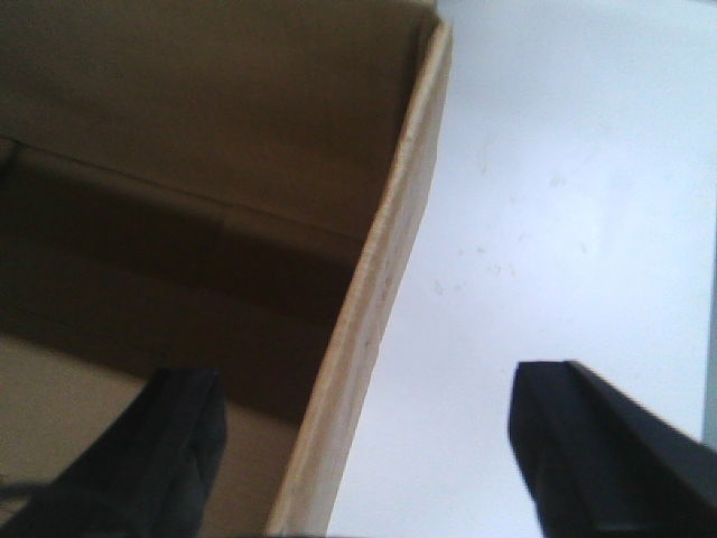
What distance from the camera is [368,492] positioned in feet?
1.31

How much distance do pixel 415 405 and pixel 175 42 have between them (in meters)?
0.30

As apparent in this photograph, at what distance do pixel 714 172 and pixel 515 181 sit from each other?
184 mm

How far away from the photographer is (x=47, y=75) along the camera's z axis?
0.37 meters

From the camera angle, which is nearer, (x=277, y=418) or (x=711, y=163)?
(x=277, y=418)

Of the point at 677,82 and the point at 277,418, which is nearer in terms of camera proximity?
the point at 277,418

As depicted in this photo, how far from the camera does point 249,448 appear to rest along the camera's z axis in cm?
38.7

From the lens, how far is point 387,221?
0.16m

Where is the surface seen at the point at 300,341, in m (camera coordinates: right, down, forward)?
(-0.043, 0.069, 0.418)

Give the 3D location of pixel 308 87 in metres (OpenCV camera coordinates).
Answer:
(-0.026, -0.087, 0.296)

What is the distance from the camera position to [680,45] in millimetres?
567

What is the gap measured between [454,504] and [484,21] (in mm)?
460

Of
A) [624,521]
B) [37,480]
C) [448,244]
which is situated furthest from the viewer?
[448,244]

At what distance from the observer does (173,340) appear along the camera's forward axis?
417 mm

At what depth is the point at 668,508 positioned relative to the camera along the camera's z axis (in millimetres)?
69

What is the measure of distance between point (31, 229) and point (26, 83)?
0.12 meters

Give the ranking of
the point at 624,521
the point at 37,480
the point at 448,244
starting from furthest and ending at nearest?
the point at 448,244 → the point at 37,480 → the point at 624,521

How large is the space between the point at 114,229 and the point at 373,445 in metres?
0.27

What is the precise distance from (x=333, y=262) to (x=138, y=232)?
0.16 meters

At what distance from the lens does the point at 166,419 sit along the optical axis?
0.10 meters

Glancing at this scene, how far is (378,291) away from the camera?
19.9 centimetres

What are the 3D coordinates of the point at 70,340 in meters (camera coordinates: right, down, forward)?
(-0.215, 0.067, 0.416)

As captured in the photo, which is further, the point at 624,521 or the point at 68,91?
the point at 68,91
